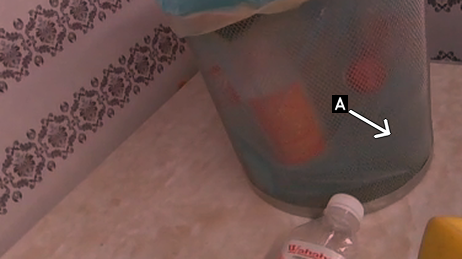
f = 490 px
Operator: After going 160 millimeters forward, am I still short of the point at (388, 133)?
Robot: yes
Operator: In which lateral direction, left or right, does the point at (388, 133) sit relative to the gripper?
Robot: right
